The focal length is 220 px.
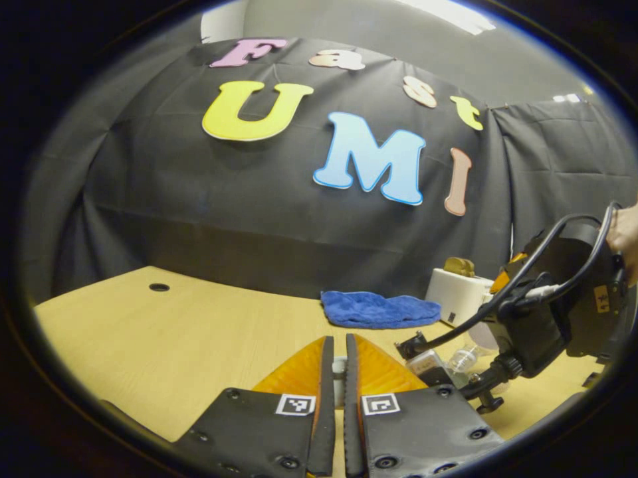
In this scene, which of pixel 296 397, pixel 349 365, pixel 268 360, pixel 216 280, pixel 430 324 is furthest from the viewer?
pixel 216 280

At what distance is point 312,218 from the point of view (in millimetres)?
641

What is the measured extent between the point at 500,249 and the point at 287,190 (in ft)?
3.386

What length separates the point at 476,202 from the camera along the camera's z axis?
792mm

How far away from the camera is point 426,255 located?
725mm

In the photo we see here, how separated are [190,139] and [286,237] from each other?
1.690 feet

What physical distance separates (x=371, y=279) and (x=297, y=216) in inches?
13.37

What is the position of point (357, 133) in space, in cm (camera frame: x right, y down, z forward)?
(13.0, -43.3, 66.5)

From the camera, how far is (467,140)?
30.84 inches

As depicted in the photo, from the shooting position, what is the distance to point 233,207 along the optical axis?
59.5 centimetres

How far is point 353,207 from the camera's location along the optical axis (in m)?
0.666

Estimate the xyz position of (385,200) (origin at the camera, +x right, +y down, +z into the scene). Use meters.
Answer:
(0.223, -0.152, 0.687)

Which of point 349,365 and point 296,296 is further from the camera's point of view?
point 296,296

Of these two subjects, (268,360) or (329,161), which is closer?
(268,360)

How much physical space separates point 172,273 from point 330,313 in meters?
0.527

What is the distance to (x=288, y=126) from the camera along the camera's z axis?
623 mm

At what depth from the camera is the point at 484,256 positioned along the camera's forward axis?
0.784m

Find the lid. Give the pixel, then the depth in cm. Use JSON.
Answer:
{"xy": [339, 364], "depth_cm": 9.6}
